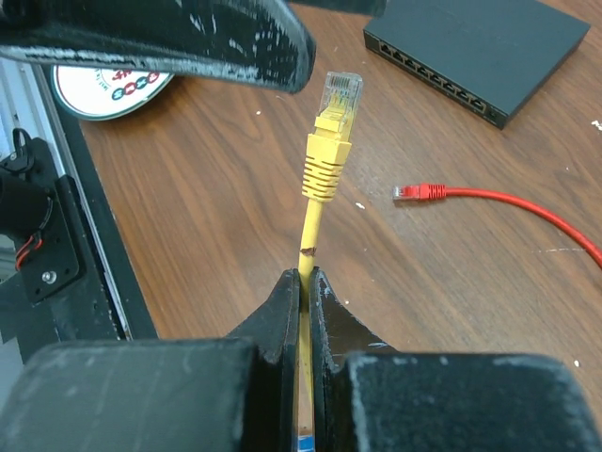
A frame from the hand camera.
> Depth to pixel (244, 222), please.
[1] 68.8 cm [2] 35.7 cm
2
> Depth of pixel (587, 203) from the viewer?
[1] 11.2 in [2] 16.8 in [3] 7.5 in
1
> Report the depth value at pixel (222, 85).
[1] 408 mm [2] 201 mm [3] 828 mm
1
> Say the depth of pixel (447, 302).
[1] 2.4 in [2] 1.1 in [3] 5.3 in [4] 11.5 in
4
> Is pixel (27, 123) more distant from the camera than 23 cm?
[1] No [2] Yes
2
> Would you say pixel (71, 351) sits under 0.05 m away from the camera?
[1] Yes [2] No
1
